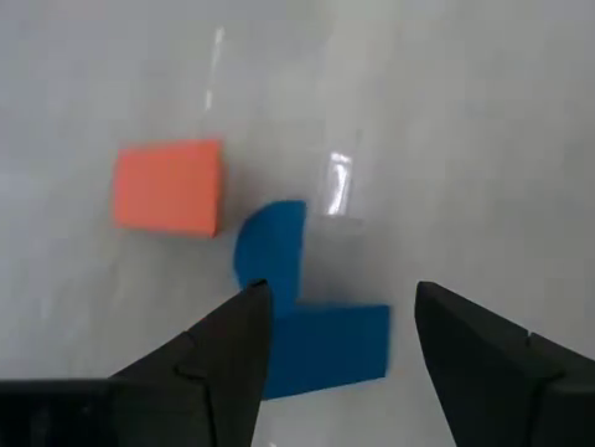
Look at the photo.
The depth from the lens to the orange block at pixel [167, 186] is 0.128 m.
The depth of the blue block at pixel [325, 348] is 0.147 m.
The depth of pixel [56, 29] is 0.151 m.
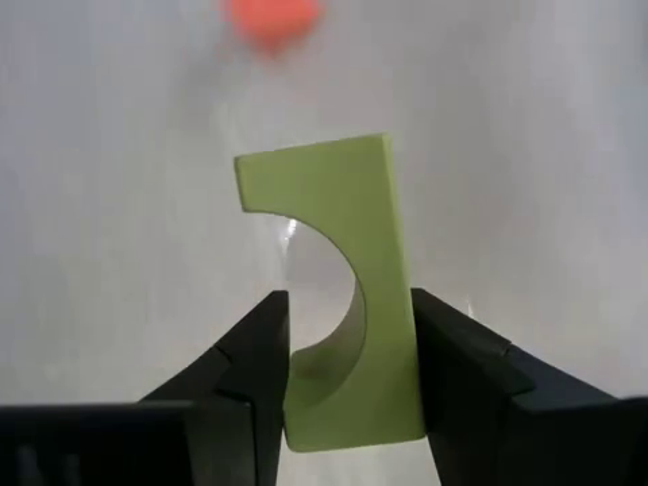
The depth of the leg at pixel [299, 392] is 0.088 m.
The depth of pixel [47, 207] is 0.254 m.
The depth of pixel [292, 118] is 0.236 m.
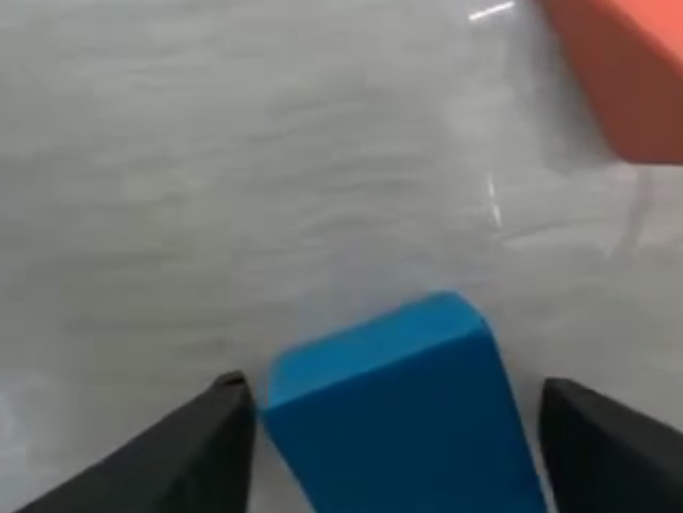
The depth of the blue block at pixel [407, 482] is 0.091 m.
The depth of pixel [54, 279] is 0.109 m.
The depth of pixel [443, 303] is 0.103 m.
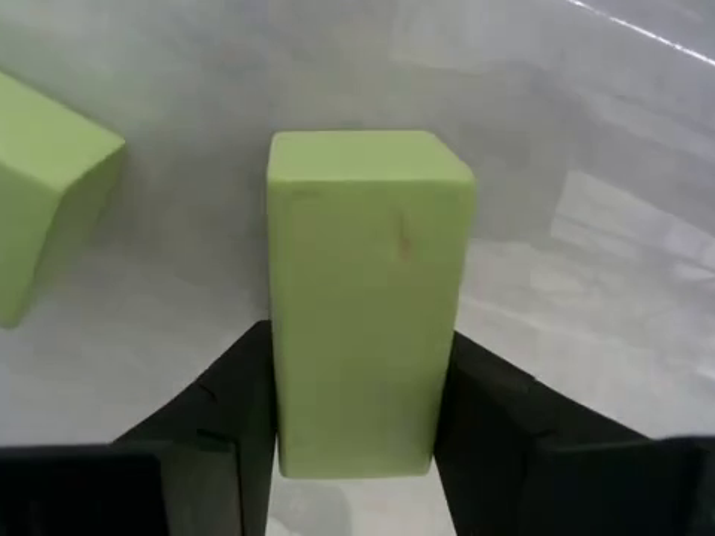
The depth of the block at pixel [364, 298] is 0.078 m.
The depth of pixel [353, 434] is 0.090 m.
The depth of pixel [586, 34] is 0.094 m.
